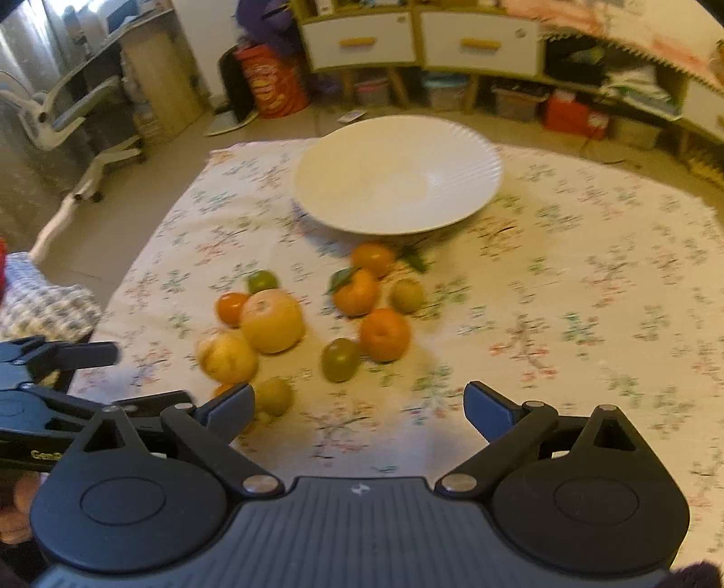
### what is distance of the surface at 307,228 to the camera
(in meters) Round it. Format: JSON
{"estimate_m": 0.34}

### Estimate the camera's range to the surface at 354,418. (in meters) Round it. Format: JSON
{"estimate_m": 0.23}

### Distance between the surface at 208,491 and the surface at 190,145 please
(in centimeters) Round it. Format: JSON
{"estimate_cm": 167}

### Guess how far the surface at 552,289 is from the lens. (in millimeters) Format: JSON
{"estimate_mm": 247}

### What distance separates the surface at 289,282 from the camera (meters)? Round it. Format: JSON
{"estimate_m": 0.31}

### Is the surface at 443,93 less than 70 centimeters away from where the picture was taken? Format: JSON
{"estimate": false}

